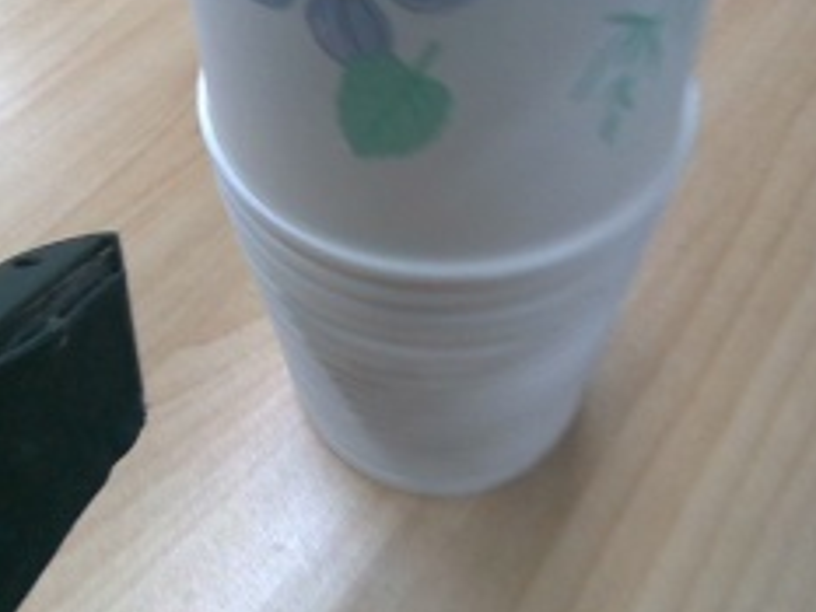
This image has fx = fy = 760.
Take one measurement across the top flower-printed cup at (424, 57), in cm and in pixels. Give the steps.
Real size ≈ 5.6 cm
Edges: (204, 57), (691, 57)
Apparent size = 691 - 204 = 487 px
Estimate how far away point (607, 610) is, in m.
0.16
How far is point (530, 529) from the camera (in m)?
0.17
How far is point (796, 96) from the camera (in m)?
0.25
